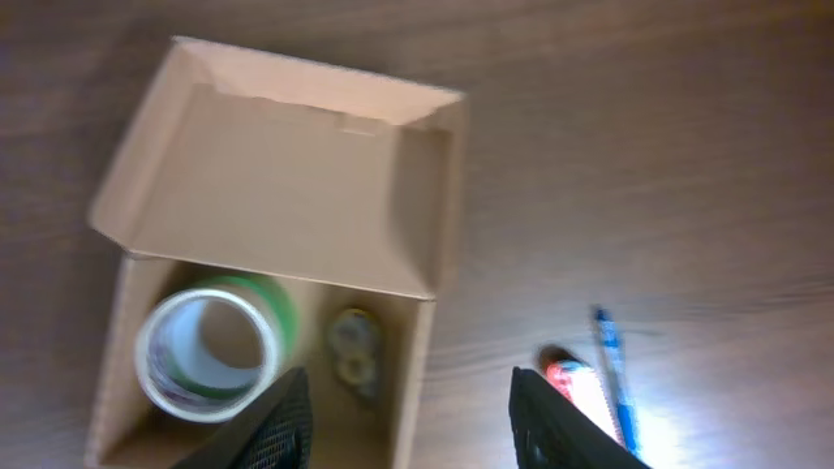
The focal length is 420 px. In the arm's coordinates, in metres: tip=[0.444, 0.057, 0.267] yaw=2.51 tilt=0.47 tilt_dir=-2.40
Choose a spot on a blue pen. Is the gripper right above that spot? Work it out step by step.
Blue pen: at (606, 330)
Spot straight below the gripper: (387, 295)
Gap right in the picture ≈ 0.199 m
Gap up in the picture ≈ -0.043 m
Picture right, in the arm's axes = (cos(yaw), sin(yaw)) = (cos(2.51), sin(2.51)) = (-0.807, 0.590)
Picture up, in the arm's axes = (-sin(yaw), cos(yaw)) = (-0.590, -0.807)
Move = gap right × picture right + gap up × picture up = 0.199 × (-0.807, 0.590) + (-0.043) × (-0.590, -0.807) = (-0.135, 0.152) m
New position = tip + move = (0.444, 0.057) + (-0.135, 0.152) = (0.309, 0.209) m
Length of the move = √((-0.135)² + 0.152²) = 0.203 m
Lined up (within 0.02 m)? 0.203 ≥ 0.02, so no
